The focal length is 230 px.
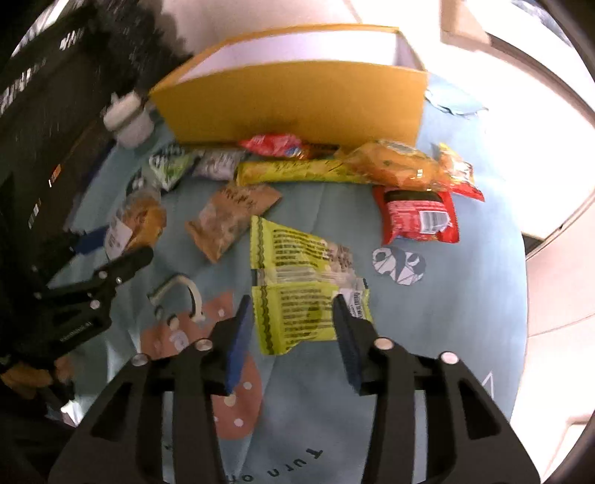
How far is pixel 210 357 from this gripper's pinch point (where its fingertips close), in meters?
0.066

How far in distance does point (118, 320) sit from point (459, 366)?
31.7 cm

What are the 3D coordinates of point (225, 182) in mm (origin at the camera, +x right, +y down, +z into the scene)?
(-85, -74, 265)

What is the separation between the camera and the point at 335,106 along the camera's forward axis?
0.202 m

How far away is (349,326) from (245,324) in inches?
1.85

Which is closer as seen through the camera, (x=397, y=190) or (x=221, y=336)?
(x=221, y=336)

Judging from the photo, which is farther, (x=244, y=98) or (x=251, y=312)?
(x=244, y=98)

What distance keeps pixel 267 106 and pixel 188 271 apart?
200 millimetres

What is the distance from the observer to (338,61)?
0.154 metres

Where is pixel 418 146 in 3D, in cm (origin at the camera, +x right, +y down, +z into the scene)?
(15.6, -12.2, 24.1)

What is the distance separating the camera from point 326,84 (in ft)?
0.594

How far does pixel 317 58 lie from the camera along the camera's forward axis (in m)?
0.319

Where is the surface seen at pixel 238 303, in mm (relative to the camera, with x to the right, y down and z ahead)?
(-51, 53, 197)

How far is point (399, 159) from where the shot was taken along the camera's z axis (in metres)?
0.181

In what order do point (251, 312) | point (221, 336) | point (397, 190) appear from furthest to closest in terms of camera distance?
point (397, 190), point (251, 312), point (221, 336)

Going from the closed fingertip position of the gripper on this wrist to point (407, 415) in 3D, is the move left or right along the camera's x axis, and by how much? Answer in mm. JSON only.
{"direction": "right", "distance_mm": 29}

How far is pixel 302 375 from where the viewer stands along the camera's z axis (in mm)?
160

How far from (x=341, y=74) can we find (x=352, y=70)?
0.037 feet

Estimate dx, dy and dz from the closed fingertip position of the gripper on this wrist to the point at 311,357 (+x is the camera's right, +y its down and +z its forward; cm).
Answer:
(1.2, 5.4, 3.7)

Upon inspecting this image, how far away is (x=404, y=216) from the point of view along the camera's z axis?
0.183 metres

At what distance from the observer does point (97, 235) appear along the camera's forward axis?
0.148 meters

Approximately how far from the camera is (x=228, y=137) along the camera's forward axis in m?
0.286

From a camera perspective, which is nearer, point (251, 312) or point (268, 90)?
point (251, 312)

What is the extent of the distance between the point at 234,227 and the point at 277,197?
0.050 m

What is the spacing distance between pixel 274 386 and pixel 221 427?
6.9 centimetres

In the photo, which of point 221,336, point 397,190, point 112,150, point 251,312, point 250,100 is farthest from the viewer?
point 112,150

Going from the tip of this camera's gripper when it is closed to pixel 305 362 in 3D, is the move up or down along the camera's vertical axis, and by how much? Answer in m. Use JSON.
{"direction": "down", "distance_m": 0.058}
